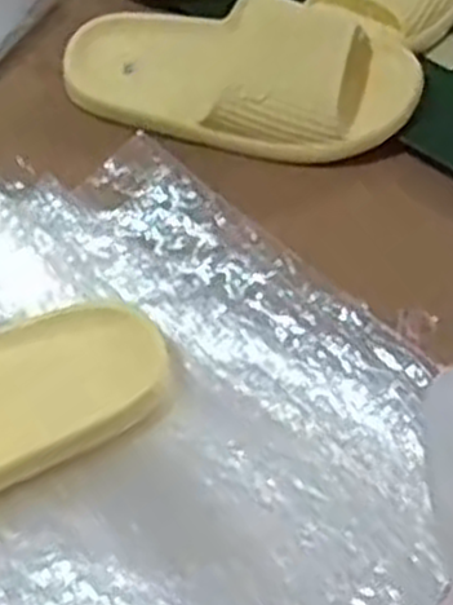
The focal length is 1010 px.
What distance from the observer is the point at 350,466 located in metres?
0.516

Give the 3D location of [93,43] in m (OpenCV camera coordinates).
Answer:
(-0.096, -0.187, 0.715)

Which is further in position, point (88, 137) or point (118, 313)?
point (88, 137)

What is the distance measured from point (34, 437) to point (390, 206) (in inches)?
11.31

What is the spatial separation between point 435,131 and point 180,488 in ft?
1.061

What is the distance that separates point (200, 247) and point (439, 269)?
0.174 meters

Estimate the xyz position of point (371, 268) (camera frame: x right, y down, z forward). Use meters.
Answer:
(0.100, -0.024, 0.705)

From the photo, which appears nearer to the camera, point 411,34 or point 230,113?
point 230,113

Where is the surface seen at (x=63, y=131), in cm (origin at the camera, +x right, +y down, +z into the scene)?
(-12.2, -12.9, 74.9)

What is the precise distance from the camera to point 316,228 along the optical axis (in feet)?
2.332

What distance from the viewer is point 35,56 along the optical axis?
2.531 ft

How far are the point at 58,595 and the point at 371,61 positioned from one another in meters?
0.405

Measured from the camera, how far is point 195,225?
0.604m

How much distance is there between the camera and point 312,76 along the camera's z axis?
685mm

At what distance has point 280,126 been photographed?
67.1cm

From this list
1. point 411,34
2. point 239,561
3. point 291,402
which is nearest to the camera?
point 239,561

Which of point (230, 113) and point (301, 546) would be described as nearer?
point (301, 546)

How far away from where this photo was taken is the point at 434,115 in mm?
700

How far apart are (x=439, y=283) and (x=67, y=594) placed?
32.8 centimetres

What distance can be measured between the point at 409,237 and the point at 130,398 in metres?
0.237

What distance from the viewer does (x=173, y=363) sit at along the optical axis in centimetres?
55.4

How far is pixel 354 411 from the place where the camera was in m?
0.536

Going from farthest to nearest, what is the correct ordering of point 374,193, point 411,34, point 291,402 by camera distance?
point 411,34
point 374,193
point 291,402
